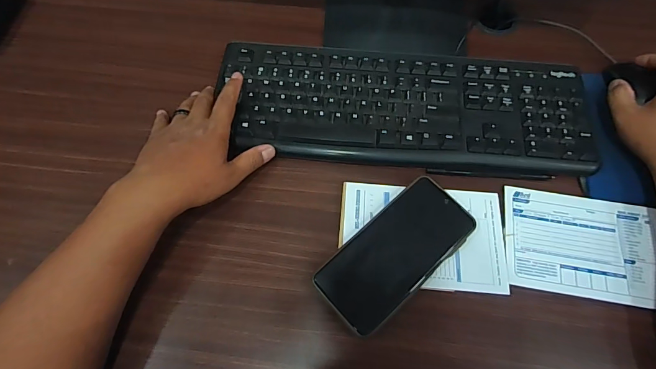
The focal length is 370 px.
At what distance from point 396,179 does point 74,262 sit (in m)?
0.31

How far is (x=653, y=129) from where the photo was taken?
38.2 cm

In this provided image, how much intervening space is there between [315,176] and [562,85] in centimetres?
31.7

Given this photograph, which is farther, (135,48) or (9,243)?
(135,48)

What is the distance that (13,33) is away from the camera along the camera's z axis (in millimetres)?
501

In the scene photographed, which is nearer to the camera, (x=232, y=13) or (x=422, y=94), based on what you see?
(x=422, y=94)

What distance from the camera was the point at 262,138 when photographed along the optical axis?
16.33 inches

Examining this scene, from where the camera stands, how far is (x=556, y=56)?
0.49 metres

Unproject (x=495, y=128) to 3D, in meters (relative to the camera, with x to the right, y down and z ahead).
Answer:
(0.190, -0.063, 0.418)

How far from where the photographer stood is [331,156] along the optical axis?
416mm

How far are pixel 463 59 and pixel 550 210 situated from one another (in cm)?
20.4

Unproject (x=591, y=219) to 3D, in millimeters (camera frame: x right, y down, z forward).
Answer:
(281, 38, 394)

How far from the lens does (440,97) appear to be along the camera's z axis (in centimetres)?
43.5

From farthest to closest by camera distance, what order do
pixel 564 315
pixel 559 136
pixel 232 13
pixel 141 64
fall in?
pixel 232 13 → pixel 141 64 → pixel 559 136 → pixel 564 315

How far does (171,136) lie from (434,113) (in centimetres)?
28.6

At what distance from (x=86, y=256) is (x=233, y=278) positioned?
0.417ft

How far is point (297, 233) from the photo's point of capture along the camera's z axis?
0.39 m

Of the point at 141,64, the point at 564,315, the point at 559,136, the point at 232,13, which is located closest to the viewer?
the point at 564,315

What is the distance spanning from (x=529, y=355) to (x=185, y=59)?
1.694 ft

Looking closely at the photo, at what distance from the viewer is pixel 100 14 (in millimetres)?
516

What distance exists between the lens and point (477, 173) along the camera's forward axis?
0.41m

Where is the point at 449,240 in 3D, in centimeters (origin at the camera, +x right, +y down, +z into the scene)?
(12.1, 5.5, 36.8)

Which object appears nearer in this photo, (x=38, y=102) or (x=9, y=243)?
(x=9, y=243)
